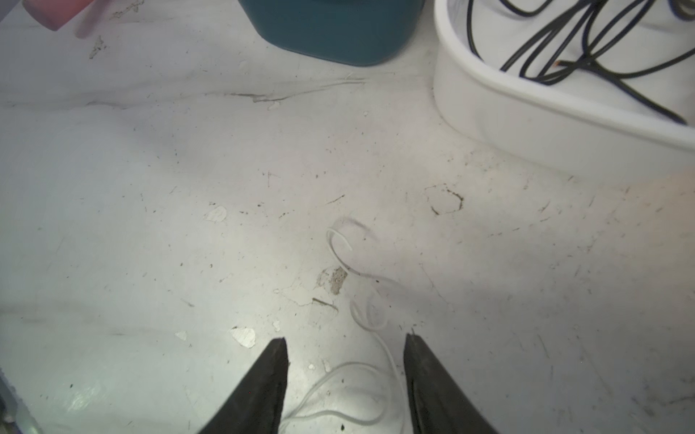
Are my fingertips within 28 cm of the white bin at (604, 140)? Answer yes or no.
yes

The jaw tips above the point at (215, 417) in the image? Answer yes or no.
yes

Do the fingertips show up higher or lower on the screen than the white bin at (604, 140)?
lower

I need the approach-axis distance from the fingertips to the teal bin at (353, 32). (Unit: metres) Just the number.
0.13

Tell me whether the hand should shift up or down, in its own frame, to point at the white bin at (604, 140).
up

